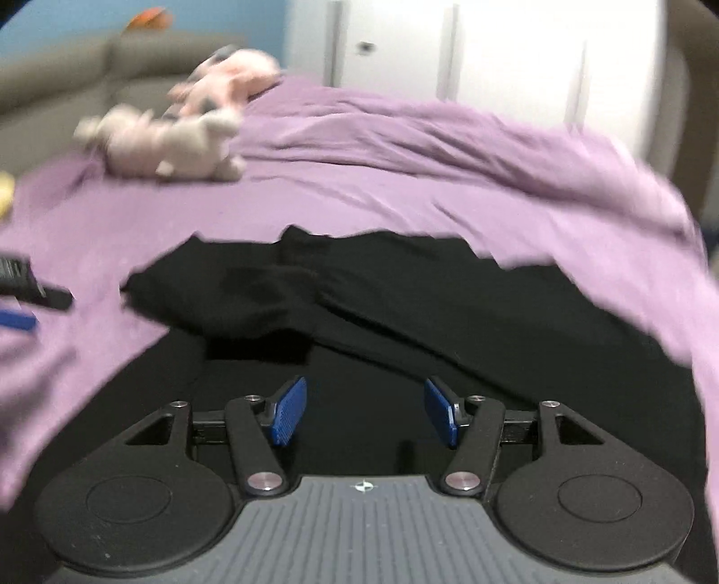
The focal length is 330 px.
Compute the depth of the spot at pixel 538,110 in camera coordinates.
[A] 253 centimeters
[B] 152 centimeters
[C] 700 centimeters
[D] 421 centimeters
=> [B] 152 centimeters
Which is at less depth: the spot at pixel 494,441 or the spot at pixel 473,326?
[A] the spot at pixel 494,441
[B] the spot at pixel 473,326
=> [A] the spot at pixel 494,441
Which has the lower depth value, the spot at pixel 394,320 or the spot at pixel 392,370?
[A] the spot at pixel 392,370
[B] the spot at pixel 394,320
=> [A] the spot at pixel 392,370
I need the actual distance from the spot at pixel 609,400 to the spot at pixel 473,326, not the on-screen one.
[A] 13 centimeters
[B] 8 centimeters
=> [A] 13 centimeters
Depth to the spot at pixel 609,400, please.
[A] 12 centimeters
[B] 19 centimeters
[C] 31 centimeters
=> [B] 19 centimeters
what is distance of the spot at pixel 490,383 to the camera
[A] 11 centimeters
[B] 21 centimeters
=> [B] 21 centimeters
